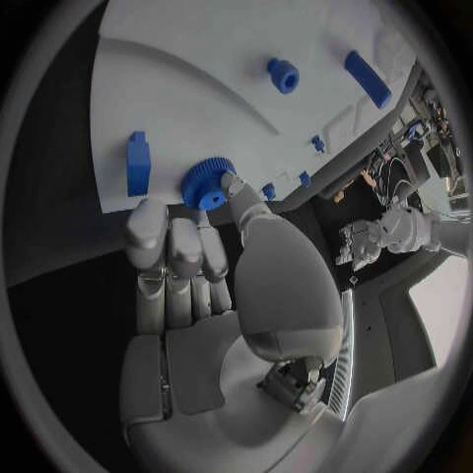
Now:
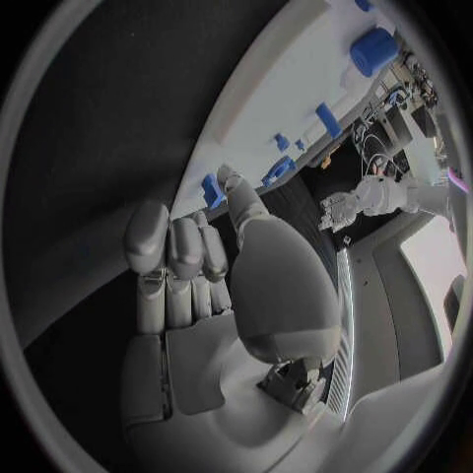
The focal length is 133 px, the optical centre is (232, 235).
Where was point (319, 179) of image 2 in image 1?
[332, 214]
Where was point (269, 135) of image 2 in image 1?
[259, 59]
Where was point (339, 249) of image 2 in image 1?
[344, 289]
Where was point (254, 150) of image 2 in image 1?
[233, 91]
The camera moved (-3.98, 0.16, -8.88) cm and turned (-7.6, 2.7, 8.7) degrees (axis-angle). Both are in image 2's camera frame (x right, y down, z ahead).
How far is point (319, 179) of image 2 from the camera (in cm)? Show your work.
Same point in image 1: (332, 214)
Lens distortion: too large to triangulate
Depth by eye ≈ 235.7 cm
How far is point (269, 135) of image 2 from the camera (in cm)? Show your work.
Same point in image 1: (259, 59)
Lens distortion: too large to triangulate
Depth by eye ≈ 12.7 cm
